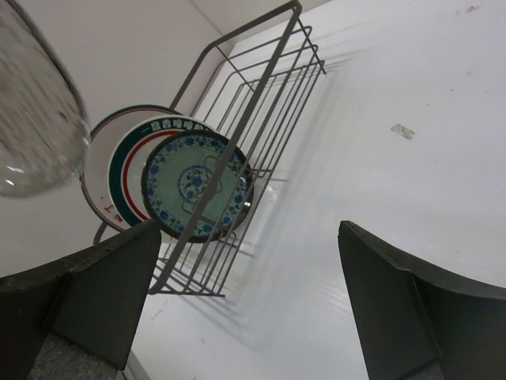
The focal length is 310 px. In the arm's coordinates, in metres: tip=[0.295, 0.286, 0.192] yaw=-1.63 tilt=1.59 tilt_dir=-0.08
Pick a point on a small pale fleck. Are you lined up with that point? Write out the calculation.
Small pale fleck: at (403, 131)
Spot straight below the gripper: (399, 321)
Gap right in the picture ≈ 0.062 m
Gap up in the picture ≈ 0.183 m
Picture right, in the arm's axes = (cos(yaw), sin(yaw)) = (cos(-1.63), sin(-1.63)) = (-0.059, -0.998)
Picture up, in the arm's axes = (-sin(yaw), cos(yaw)) = (0.998, -0.059)
Move = gap right × picture right + gap up × picture up = 0.062 × (-0.059, -0.998) + 0.183 × (0.998, -0.059) = (0.179, -0.073) m
Target = tip + move = (0.295, 0.286) + (0.179, -0.073) = (0.474, 0.213) m
Length of the move = √(0.179² + (-0.073)²) = 0.193 m
Lined up (within 0.02 m)? 0.193 ≥ 0.02, so no
